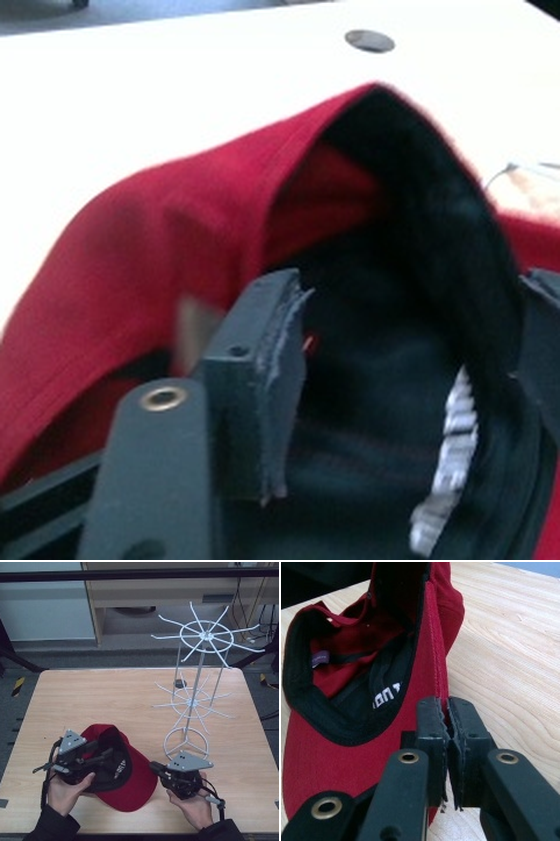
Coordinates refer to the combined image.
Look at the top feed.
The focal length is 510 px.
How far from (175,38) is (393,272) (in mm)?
363

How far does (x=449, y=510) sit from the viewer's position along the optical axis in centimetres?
17.0

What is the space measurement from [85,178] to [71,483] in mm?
284

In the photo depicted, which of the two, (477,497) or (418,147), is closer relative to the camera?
(418,147)

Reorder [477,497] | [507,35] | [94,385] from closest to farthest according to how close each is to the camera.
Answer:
[94,385] → [477,497] → [507,35]

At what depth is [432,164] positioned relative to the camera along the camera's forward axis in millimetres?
135

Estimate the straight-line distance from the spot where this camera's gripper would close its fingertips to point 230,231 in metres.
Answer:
0.034

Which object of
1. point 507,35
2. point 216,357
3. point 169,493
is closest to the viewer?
point 169,493

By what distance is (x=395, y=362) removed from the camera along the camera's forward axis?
0.182 meters

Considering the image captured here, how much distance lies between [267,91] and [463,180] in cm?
29.8

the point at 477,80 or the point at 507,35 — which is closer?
the point at 477,80

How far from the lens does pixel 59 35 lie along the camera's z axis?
436mm

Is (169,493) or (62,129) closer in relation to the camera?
(169,493)

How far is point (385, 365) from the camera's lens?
18.3cm

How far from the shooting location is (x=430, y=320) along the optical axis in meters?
0.174

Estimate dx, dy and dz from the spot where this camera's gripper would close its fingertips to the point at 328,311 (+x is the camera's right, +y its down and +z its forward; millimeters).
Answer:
(-4, 16, 77)

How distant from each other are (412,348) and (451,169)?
0.072 m

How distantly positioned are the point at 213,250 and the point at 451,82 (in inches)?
15.19

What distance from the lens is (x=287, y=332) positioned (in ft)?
0.291

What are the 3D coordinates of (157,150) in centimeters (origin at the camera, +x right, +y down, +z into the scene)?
(-7.8, -8.5, 34.7)

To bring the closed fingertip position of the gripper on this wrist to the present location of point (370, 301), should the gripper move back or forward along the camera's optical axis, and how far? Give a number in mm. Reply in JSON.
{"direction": "forward", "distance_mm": 74}

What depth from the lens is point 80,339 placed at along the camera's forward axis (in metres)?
0.134

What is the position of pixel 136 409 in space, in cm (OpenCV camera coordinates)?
(-1.8, 1.6, 6.8)

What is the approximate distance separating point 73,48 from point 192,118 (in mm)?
132

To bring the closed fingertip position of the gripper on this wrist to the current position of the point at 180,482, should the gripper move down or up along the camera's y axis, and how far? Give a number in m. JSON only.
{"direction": "down", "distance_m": 0.026}

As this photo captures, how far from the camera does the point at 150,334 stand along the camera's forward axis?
13.3 cm

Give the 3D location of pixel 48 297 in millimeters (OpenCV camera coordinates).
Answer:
(-62, 5, 149)
